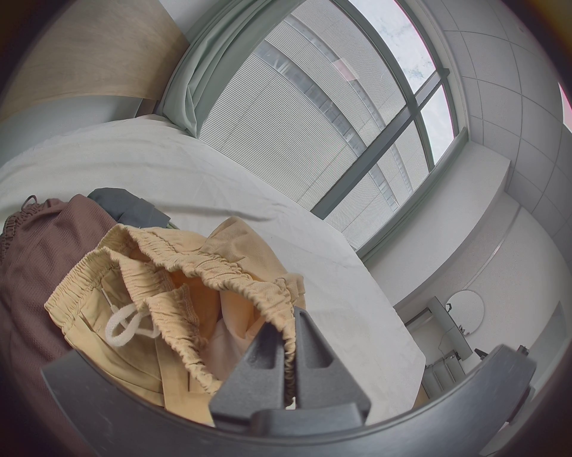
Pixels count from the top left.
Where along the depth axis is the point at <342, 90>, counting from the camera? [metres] 0.933 metres, roughly.
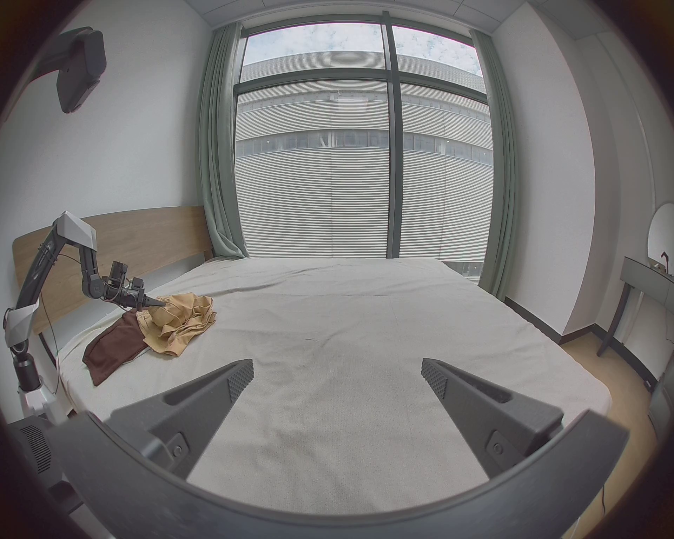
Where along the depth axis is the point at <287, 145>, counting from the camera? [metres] 1.316 metres, roughly.
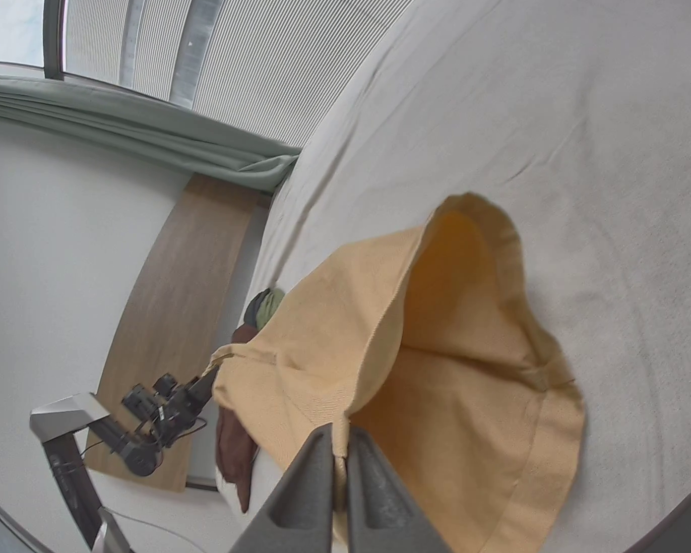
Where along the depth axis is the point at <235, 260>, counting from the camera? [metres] 1.181 metres, roughly.
